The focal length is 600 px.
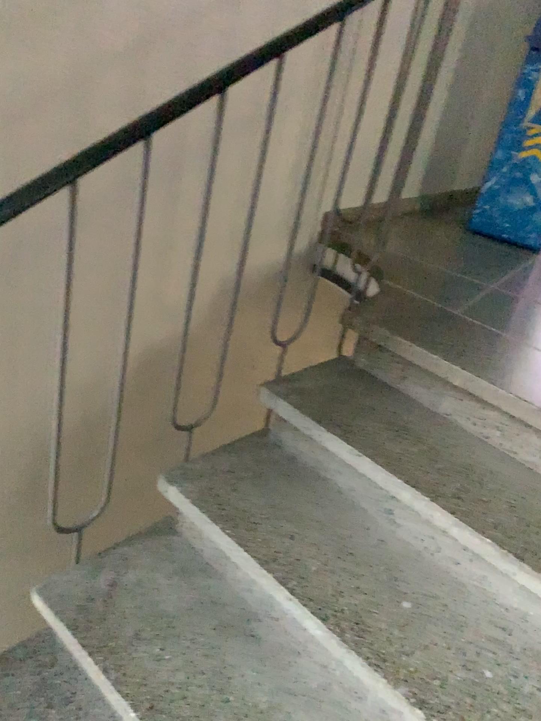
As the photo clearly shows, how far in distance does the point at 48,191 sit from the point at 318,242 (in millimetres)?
1198

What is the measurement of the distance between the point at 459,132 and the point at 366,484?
104 inches

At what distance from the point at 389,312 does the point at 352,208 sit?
2.57ft

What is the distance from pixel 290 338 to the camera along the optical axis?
251 cm

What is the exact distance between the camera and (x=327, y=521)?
1.40 m

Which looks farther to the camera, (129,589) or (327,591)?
(129,589)

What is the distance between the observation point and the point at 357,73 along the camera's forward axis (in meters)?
2.17

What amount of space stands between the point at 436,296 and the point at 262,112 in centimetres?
81

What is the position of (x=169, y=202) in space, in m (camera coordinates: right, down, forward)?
(-0.28, -0.42, 1.67)

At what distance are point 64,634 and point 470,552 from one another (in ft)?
2.81

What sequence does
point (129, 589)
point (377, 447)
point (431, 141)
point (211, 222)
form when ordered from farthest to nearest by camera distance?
1. point (431, 141)
2. point (211, 222)
3. point (377, 447)
4. point (129, 589)

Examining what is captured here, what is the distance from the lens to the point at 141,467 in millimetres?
2066

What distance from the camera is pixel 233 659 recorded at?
1221 mm

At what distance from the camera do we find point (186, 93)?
1549 millimetres

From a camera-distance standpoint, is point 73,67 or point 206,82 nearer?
point 73,67

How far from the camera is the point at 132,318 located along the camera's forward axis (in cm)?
178

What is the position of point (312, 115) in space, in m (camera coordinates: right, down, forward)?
(0.15, -0.81, 2.06)

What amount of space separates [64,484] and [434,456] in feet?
3.56

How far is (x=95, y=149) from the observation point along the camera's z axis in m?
1.29

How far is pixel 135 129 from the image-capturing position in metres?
1.43

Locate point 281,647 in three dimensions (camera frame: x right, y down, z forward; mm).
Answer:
(26, 619, 1256)

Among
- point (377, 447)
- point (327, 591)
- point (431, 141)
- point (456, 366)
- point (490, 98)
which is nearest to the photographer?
point (327, 591)
